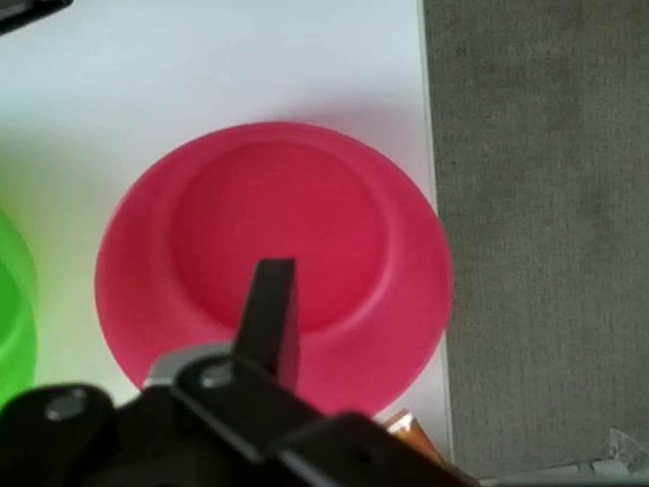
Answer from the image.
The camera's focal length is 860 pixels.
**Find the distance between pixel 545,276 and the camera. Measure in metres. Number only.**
1.151

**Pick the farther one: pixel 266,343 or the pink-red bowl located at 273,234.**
pink-red bowl located at 273,234

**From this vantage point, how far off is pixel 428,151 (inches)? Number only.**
12.7

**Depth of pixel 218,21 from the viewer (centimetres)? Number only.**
30.1

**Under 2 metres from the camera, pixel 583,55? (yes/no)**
Yes.

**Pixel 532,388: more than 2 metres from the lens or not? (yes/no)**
No.

